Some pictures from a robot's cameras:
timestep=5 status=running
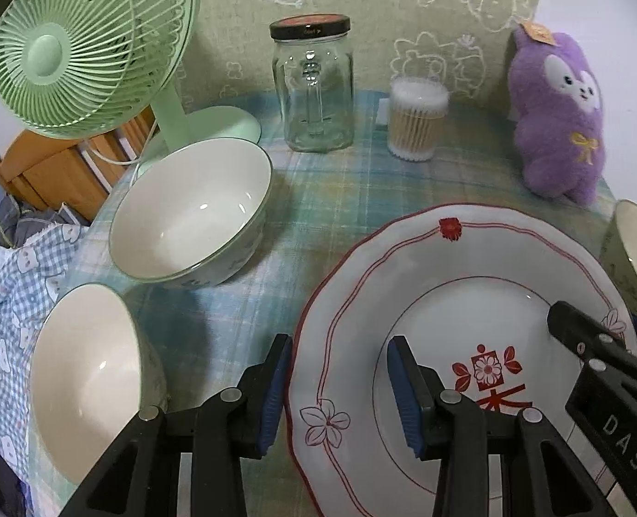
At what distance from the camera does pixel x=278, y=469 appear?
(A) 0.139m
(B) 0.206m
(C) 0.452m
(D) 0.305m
A
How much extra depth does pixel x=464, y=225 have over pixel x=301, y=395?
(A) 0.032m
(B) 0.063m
A
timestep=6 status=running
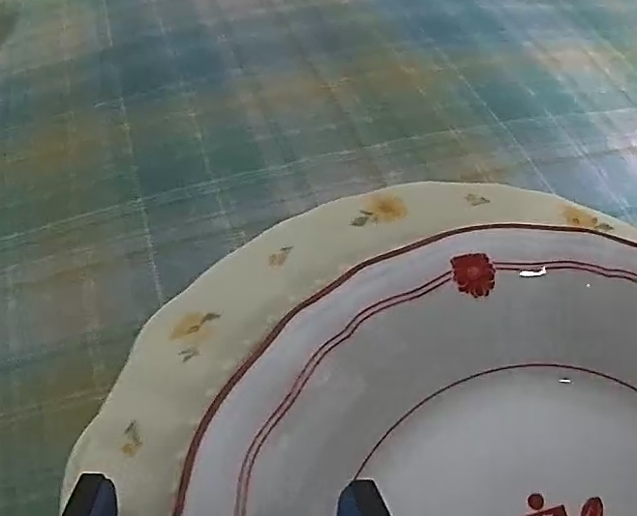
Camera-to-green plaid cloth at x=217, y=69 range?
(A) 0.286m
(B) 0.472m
A
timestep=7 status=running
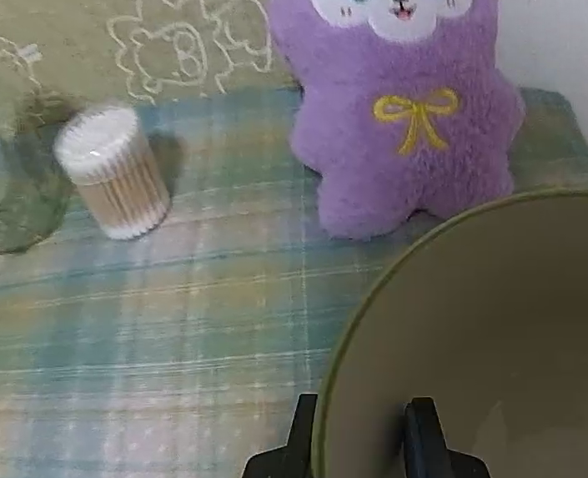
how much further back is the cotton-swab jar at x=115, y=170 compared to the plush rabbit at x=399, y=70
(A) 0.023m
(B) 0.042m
B
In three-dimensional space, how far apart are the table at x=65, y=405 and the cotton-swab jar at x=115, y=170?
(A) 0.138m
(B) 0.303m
A
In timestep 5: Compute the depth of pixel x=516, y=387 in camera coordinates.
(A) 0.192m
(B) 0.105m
B
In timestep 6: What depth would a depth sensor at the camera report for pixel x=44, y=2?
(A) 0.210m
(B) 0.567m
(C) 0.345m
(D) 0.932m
C
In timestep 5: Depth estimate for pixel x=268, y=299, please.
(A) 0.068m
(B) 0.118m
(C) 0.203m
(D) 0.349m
C
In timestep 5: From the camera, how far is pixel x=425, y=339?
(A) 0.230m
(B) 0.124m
B
